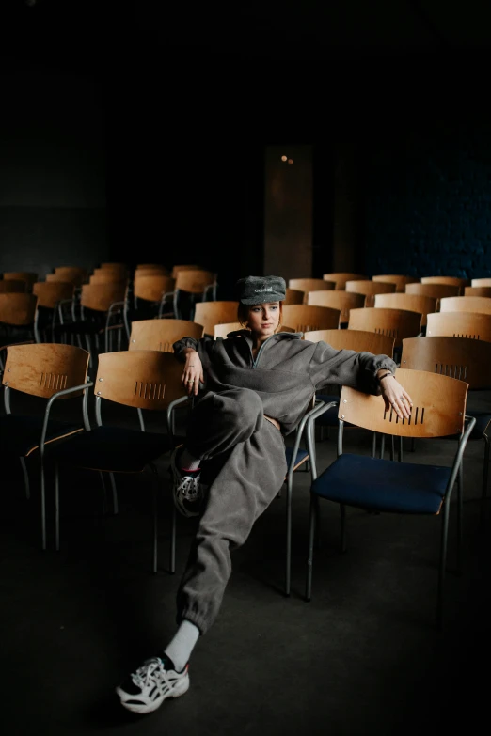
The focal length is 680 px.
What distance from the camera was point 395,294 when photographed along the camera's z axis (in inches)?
210

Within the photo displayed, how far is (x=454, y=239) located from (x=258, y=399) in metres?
6.91

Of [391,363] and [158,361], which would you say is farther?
[158,361]

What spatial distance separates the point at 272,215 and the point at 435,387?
8.13m

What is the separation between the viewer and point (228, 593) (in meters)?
2.66

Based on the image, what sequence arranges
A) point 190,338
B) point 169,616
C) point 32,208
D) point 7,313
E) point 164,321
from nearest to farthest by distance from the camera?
point 169,616
point 190,338
point 164,321
point 7,313
point 32,208

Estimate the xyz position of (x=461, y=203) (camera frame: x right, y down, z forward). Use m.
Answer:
(2.71, -2.07, 8.52)

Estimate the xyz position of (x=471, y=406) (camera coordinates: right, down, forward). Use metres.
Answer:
(1.71, 0.29, 5.12)

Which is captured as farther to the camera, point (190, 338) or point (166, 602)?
point (190, 338)

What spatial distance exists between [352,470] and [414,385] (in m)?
0.43

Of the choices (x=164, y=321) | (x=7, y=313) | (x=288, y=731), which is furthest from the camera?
(x=7, y=313)

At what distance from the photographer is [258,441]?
2482mm

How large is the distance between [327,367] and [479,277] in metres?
6.45

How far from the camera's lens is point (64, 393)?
3119 millimetres

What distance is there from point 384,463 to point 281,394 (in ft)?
1.63

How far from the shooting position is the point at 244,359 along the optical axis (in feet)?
9.27

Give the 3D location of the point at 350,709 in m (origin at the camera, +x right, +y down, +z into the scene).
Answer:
(0.31, 1.01, 2.01)

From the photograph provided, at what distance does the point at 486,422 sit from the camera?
3.23 m

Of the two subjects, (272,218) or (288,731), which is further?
(272,218)

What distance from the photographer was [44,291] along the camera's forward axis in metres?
6.86

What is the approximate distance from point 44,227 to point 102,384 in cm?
775

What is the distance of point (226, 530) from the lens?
91.0 inches

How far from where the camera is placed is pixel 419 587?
8.84 feet
